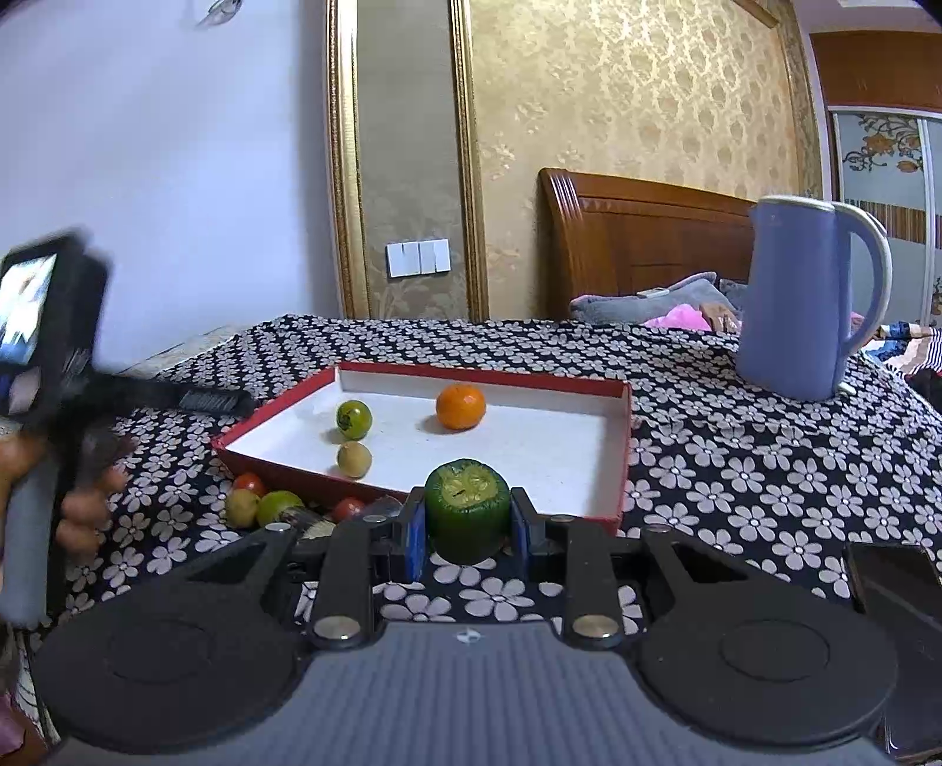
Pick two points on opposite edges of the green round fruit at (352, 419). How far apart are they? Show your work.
Real span ≈ 3.2 cm
Opposite edges: (336, 419), (372, 419)
Span in the image = 372 - 336 = 36 px
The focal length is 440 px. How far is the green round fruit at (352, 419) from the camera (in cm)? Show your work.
Depth = focal length * real span / span in the image = 440 * 3.2 / 36 = 39.1 cm
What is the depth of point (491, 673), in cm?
4.8
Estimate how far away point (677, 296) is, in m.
1.30
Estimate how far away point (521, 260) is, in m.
1.31
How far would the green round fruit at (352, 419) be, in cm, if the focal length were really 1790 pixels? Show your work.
Depth = focal length * real span / span in the image = 1790 * 3.2 / 36 = 159.1 cm
